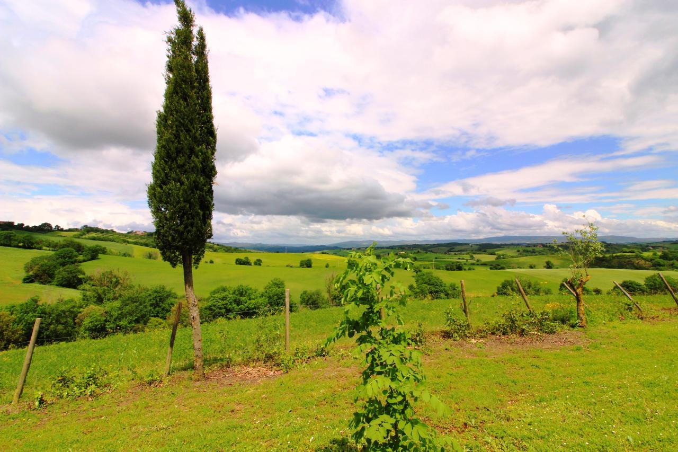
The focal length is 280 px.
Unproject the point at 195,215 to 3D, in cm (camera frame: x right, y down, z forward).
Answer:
(-458, -34, 890)

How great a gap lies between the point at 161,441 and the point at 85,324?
29.2m

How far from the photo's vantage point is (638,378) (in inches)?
290

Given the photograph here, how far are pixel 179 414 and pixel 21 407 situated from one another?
17.4 ft

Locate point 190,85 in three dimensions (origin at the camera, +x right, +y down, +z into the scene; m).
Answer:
(-4.78, -4.53, 9.00)

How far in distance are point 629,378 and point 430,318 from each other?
11922 mm

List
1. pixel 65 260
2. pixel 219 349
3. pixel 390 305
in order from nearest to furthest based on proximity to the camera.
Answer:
pixel 390 305 → pixel 219 349 → pixel 65 260

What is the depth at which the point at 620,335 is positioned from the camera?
1178 cm

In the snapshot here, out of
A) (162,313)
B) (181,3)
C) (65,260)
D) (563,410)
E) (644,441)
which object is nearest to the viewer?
(644,441)

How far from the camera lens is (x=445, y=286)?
42438mm

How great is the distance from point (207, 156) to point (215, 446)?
7.85 meters

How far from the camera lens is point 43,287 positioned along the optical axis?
4084 centimetres

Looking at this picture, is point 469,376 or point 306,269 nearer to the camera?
point 469,376

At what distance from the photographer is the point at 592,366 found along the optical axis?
27.6 feet

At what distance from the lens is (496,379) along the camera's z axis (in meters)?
7.99

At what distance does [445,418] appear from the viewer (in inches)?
237

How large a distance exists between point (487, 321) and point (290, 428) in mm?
11363

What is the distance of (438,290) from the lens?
133 feet

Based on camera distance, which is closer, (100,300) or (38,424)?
(38,424)

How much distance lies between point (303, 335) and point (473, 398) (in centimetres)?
1127

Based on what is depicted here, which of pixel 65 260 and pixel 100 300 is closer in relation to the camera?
pixel 100 300

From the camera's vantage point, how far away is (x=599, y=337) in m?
11.6

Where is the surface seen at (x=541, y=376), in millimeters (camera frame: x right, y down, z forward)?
(5824, 4324, 8039)
